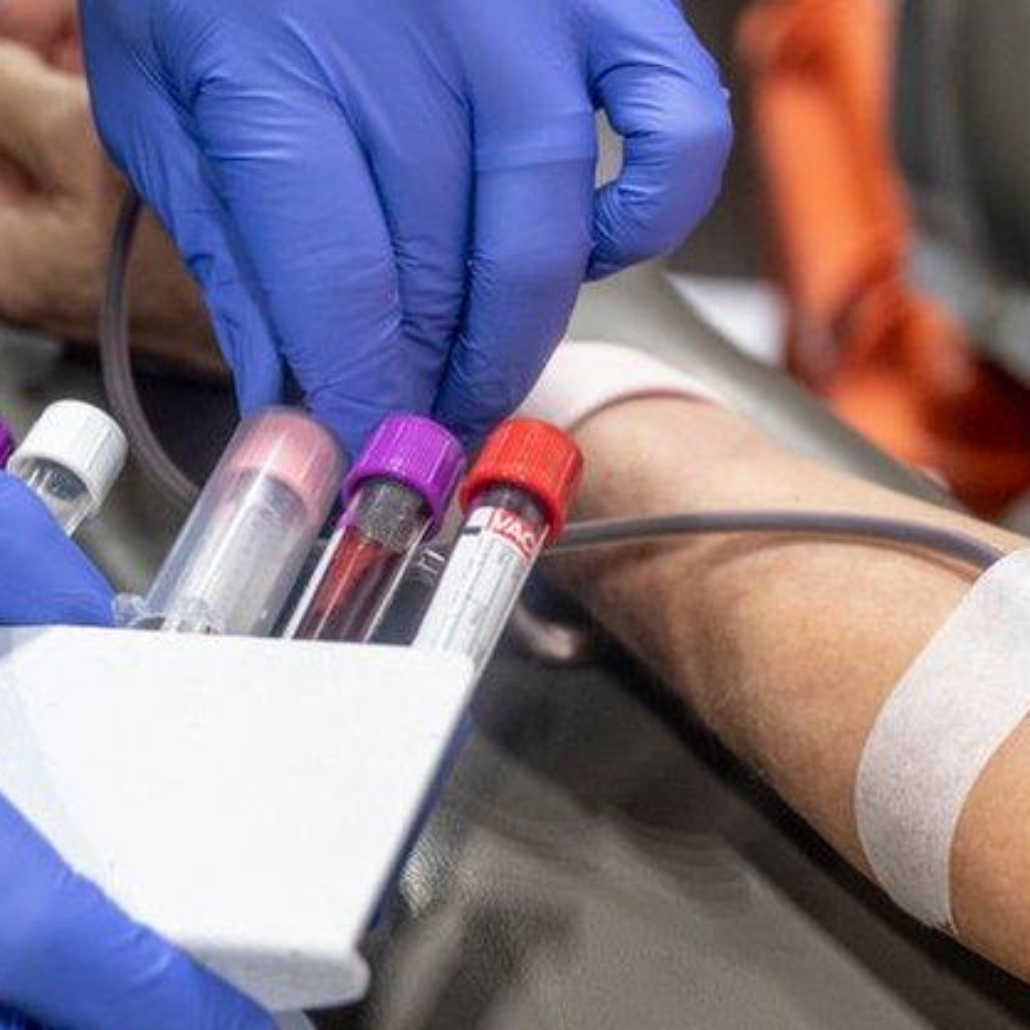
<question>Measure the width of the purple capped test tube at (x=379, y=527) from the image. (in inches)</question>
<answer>0.6 in</answer>
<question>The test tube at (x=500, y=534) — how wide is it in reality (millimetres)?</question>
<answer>14 mm</answer>
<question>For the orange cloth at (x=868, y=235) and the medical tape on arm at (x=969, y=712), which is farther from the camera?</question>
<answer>The orange cloth</answer>
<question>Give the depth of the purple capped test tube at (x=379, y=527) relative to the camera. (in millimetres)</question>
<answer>509 mm</answer>
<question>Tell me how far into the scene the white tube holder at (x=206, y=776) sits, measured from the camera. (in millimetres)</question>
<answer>453 mm</answer>
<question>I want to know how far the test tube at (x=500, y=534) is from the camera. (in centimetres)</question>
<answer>49.9 cm</answer>
